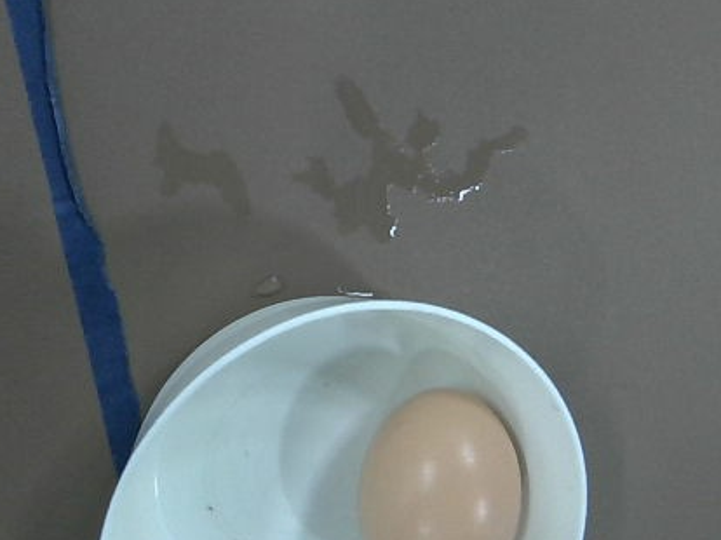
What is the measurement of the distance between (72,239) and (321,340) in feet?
0.237

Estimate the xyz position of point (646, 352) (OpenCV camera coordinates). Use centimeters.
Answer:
(9.2, 2.7, 27.1)

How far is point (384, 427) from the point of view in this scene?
0.224 metres

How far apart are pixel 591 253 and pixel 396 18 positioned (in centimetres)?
9.6

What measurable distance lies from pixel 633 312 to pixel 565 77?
8.0 cm

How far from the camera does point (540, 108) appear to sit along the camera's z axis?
0.776 ft

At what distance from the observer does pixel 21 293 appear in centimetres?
19.9

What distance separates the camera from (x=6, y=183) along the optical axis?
7.55 inches

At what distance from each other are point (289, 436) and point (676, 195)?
141 millimetres

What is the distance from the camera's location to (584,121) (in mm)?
242

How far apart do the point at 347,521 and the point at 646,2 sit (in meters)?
0.177

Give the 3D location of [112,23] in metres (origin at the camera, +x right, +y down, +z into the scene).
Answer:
(-0.060, -0.060, 0.191)

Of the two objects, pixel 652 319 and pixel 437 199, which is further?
pixel 652 319

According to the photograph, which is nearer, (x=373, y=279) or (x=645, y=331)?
(x=373, y=279)

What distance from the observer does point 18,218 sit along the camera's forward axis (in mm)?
195

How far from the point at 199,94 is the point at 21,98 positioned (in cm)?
4.3

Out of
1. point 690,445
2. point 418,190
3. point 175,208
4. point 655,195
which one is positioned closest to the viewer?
point 175,208

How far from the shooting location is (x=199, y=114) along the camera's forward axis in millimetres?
204

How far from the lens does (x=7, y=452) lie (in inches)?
8.17

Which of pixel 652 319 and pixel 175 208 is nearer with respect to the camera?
pixel 175 208

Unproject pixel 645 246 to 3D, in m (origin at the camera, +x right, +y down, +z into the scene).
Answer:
(0.089, -0.008, 0.261)

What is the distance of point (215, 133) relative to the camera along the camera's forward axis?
206 mm

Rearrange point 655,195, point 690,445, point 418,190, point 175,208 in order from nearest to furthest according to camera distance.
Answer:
point 175,208, point 418,190, point 655,195, point 690,445
